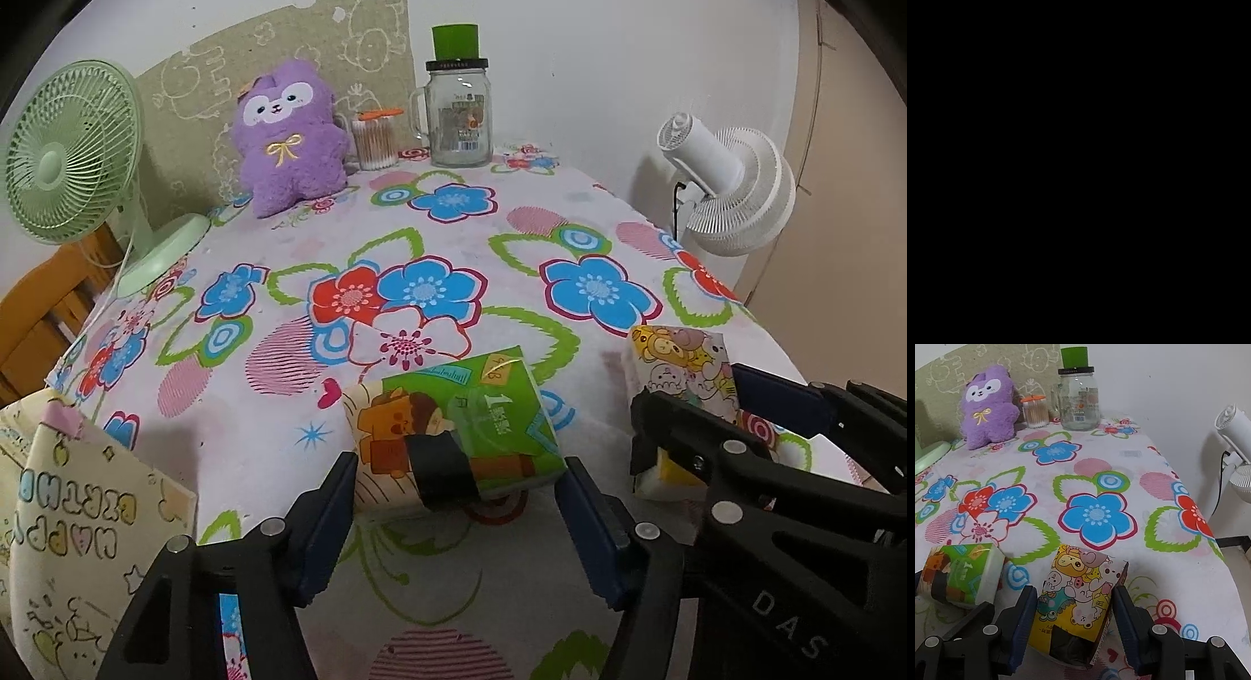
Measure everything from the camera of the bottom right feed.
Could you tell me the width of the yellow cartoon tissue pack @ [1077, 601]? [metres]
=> 0.044 m
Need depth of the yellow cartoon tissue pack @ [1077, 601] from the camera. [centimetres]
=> 11.6 cm
